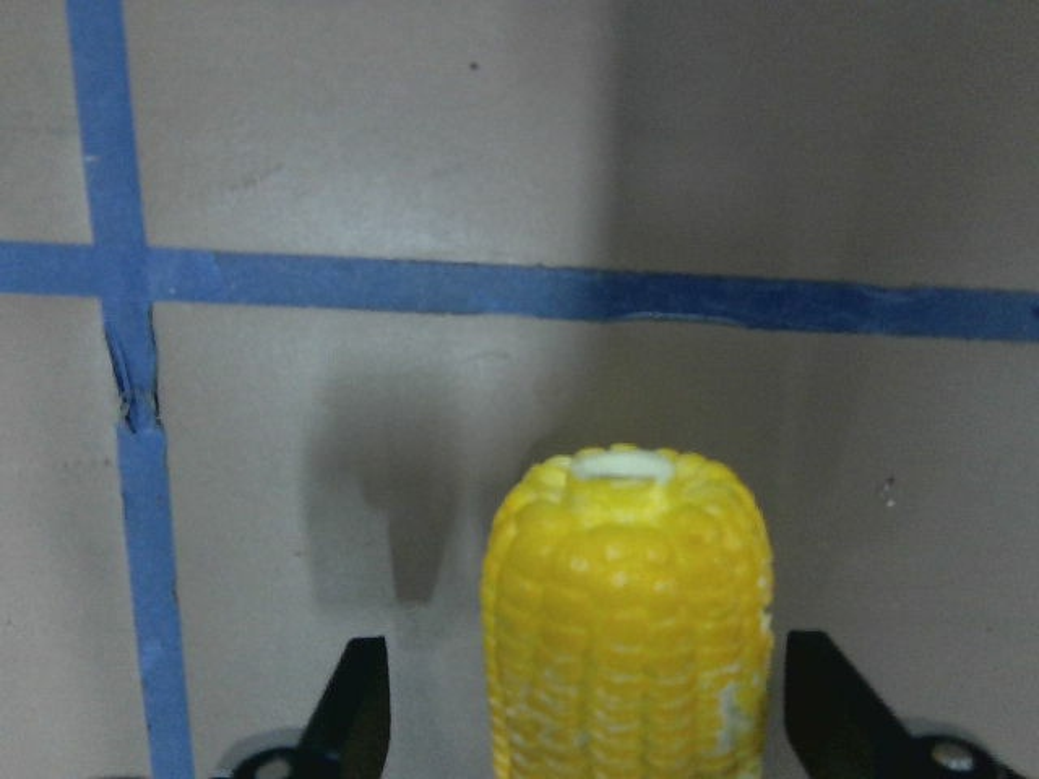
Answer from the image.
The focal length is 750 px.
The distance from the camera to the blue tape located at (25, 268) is 14.1 centimeters.
